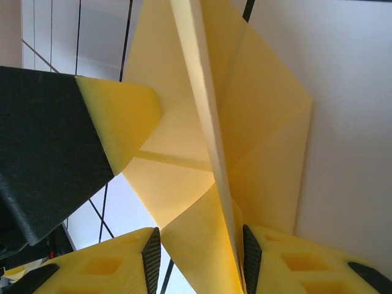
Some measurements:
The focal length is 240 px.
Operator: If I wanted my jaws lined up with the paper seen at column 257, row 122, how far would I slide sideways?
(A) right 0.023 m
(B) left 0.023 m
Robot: A
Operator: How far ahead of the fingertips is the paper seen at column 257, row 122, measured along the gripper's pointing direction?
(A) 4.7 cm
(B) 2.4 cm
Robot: B
